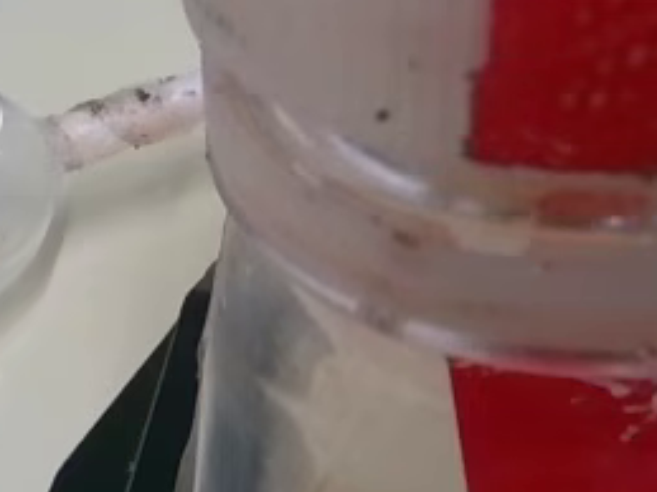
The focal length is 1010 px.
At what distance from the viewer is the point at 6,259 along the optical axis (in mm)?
270

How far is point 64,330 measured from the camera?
279mm

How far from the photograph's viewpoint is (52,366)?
0.271 m

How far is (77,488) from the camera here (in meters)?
0.070

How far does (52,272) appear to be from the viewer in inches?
11.62
